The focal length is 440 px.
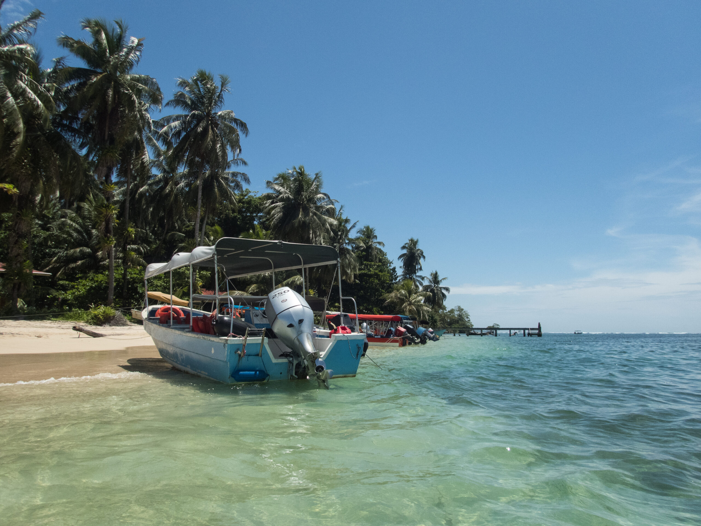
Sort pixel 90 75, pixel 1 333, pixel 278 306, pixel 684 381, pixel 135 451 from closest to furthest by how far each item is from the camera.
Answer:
1. pixel 135 451
2. pixel 278 306
3. pixel 684 381
4. pixel 1 333
5. pixel 90 75

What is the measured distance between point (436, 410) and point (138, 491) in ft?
16.0

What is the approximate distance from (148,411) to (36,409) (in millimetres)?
1524

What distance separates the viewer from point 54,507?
3236 millimetres

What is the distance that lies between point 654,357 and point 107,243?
2859cm

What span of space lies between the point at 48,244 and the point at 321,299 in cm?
2749

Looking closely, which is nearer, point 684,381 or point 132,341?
point 684,381

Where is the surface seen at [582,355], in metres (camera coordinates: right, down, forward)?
(13.27, 5.27, 25.02)

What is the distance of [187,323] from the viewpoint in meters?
11.1

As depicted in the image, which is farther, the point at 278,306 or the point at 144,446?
the point at 278,306

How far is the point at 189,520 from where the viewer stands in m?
3.11

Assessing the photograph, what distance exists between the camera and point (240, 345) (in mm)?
7754

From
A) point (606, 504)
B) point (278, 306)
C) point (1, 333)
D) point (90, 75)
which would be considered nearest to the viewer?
point (606, 504)

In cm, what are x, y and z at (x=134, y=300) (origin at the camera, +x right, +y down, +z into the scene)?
(-1272, 219, 2575)

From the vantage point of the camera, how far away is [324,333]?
9.22m

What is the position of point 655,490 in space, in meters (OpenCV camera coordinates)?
(2.88, 2.14, 4.11)

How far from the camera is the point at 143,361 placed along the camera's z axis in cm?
1198

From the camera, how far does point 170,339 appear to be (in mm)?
10164

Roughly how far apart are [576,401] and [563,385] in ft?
8.66

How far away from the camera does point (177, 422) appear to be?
18.8 feet

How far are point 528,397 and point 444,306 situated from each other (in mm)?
53968

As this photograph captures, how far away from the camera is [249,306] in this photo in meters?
10.8

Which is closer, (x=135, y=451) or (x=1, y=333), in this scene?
(x=135, y=451)
